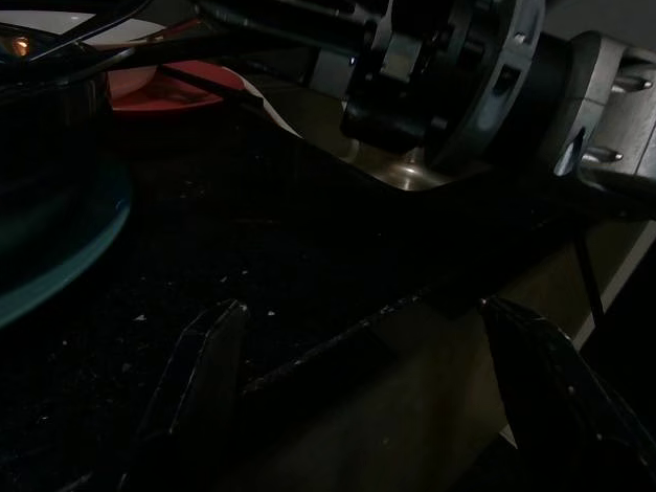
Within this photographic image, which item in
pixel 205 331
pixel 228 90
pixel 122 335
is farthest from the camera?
pixel 228 90

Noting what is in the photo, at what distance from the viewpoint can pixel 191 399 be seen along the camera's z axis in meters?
0.073

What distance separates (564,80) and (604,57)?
1.3cm

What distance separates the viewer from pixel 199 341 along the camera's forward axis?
84 millimetres

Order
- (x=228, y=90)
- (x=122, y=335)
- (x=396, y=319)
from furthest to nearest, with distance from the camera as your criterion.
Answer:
(x=228, y=90) > (x=396, y=319) > (x=122, y=335)

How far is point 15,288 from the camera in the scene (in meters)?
0.142

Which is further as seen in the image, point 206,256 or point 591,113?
point 206,256

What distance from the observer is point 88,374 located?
0.448ft

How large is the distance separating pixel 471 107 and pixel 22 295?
15.6cm

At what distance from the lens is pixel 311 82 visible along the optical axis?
145 millimetres

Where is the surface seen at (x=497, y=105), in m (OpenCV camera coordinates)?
(0.051, -0.042, 0.125)

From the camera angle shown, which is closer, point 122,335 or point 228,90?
point 122,335

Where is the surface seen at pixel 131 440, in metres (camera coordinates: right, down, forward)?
(-0.031, 0.030, 0.066)

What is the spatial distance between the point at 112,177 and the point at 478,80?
6.80 inches

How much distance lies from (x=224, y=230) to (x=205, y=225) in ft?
0.034

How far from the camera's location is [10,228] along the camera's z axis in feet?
0.451

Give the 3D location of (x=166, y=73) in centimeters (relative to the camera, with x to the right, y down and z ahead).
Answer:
(-14.6, -15.6, 38.2)

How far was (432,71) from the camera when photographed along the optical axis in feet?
0.422

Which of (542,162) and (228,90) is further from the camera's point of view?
(228,90)

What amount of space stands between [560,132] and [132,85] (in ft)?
1.098

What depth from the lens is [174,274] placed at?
0.597 feet

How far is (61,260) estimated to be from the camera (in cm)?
15.6

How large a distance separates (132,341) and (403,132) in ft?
0.395
